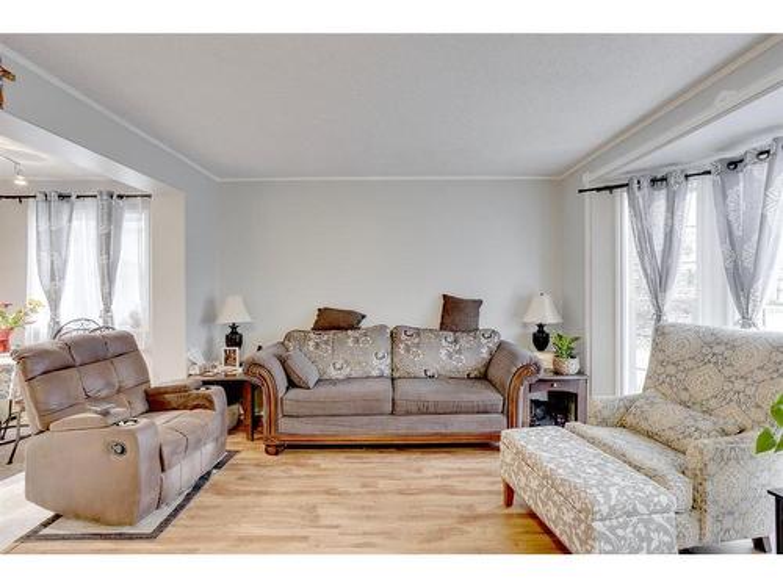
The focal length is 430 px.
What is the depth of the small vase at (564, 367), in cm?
397.1
